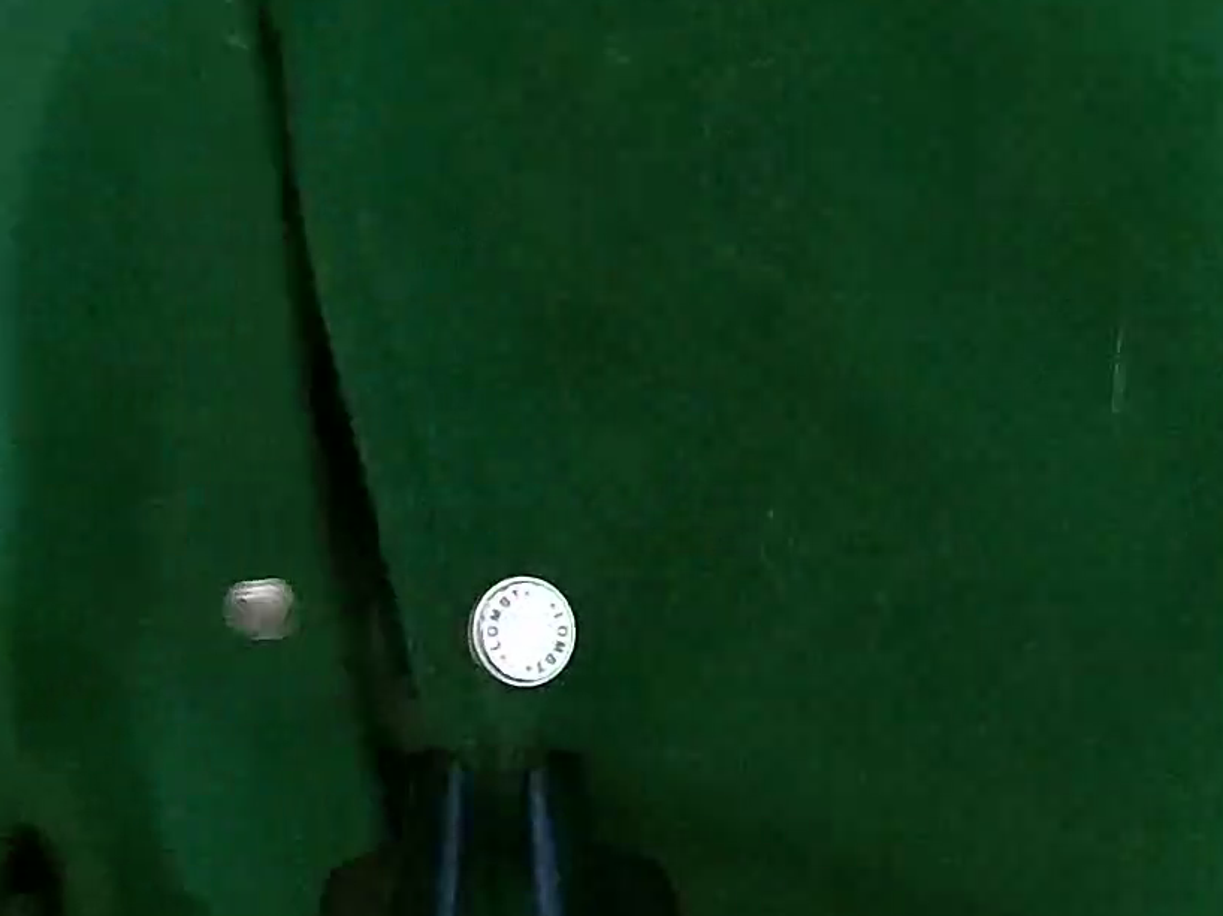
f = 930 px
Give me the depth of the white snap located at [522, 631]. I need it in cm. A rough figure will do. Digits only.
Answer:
11
